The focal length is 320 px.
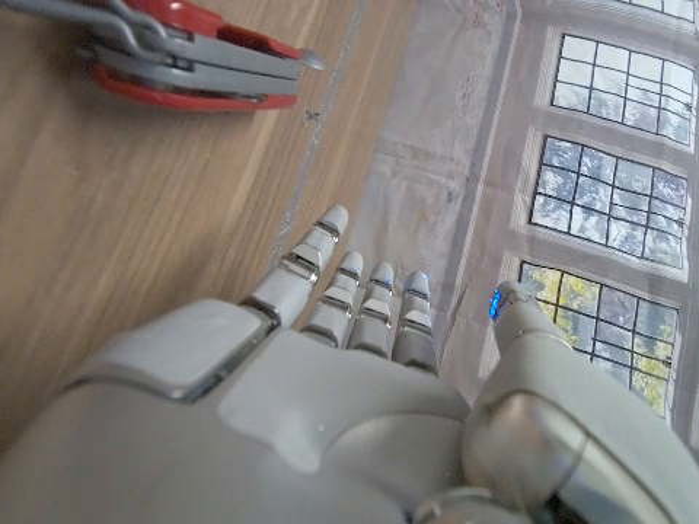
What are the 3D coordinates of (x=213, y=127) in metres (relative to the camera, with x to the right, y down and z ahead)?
(-0.069, -0.064, 0.180)

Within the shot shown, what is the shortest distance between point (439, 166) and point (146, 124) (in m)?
0.508

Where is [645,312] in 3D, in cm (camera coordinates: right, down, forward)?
(48.5, 7.5, 46.7)

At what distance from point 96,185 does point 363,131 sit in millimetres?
407

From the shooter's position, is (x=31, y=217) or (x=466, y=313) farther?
(x=466, y=313)

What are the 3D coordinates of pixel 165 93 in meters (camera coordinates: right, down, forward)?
(-0.057, -0.049, 0.112)

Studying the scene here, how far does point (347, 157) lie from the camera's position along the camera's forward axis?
44.5 cm

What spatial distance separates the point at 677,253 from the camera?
0.485m

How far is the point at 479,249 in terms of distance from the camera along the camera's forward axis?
0.520 m

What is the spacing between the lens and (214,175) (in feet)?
0.626

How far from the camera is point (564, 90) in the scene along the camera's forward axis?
57.4cm

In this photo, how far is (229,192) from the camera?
20.8 centimetres

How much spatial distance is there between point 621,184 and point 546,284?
22.9cm

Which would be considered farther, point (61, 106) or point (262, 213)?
point (262, 213)

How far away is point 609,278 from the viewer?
483mm

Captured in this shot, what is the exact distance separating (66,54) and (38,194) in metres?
0.040

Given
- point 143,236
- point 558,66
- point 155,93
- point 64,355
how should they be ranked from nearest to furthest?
point 155,93 < point 64,355 < point 143,236 < point 558,66

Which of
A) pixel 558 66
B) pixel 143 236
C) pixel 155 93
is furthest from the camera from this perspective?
pixel 558 66

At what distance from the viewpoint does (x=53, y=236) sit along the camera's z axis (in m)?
0.120

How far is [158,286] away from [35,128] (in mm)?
77

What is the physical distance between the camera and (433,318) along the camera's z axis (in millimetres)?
504

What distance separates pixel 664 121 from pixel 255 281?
30.13 inches
